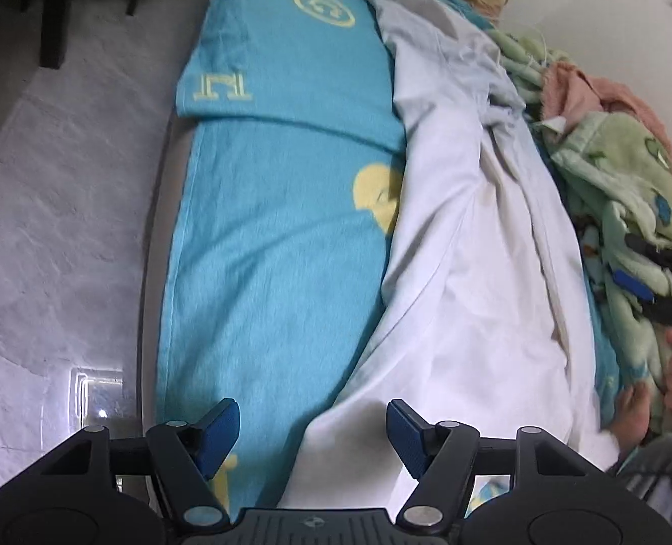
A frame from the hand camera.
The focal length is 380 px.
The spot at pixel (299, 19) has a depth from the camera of 12.8 in.
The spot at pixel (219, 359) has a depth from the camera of 6.9 in.
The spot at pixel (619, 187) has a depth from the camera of 19.6 in.
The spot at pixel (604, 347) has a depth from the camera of 19.8 in.
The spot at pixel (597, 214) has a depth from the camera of 22.3 in.
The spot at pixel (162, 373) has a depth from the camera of 7.0 in.
